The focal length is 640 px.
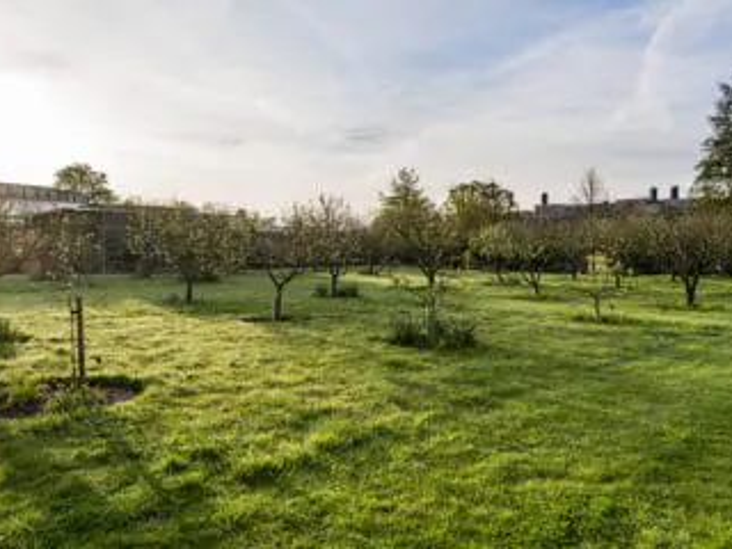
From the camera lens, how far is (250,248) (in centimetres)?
2389

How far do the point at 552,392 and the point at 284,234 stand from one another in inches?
811

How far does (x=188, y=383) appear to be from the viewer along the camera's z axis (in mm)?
8755

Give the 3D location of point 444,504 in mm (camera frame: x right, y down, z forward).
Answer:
(596, 1776, 5011)

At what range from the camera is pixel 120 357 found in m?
10.4

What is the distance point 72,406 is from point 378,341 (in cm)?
637

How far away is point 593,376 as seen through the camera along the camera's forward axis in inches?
384

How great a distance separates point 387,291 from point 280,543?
2108 centimetres

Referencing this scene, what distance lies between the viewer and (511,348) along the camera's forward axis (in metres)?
12.0

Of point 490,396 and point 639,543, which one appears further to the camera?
point 490,396

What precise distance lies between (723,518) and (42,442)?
5.99 meters

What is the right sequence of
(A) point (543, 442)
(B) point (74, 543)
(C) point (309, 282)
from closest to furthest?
(B) point (74, 543)
(A) point (543, 442)
(C) point (309, 282)

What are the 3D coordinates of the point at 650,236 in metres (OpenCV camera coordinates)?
(12.42, -1.66, 29.14)

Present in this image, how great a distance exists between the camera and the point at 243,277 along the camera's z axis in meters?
35.3

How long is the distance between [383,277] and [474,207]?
15.4m

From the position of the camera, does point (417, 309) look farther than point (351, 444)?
Yes

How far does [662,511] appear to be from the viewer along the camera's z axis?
16.5 feet

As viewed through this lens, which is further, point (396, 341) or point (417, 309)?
point (417, 309)

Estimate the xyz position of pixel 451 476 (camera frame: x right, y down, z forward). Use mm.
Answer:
(720, 1735, 5564)

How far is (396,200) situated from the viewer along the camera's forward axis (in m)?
49.0

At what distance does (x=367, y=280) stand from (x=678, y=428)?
26290 mm

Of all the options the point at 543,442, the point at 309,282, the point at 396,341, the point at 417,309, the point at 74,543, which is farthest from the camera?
the point at 309,282

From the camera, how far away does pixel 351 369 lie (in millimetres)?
9889
